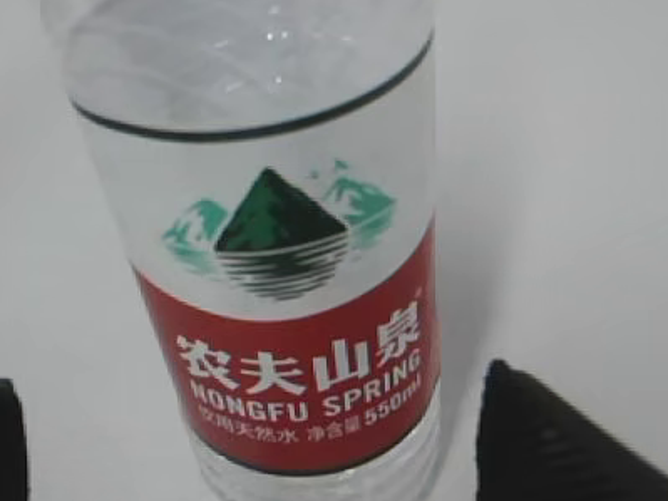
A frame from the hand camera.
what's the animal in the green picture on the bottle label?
no animal, it's green mountains

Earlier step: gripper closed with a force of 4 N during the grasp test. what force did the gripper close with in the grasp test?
It closed with a force of 4 N.

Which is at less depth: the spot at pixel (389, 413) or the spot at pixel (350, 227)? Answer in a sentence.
It looks like the spot at pixel (350, 227) is nearer.

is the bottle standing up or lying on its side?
standing upright

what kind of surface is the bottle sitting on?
a plain white surface

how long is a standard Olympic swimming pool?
50 metres

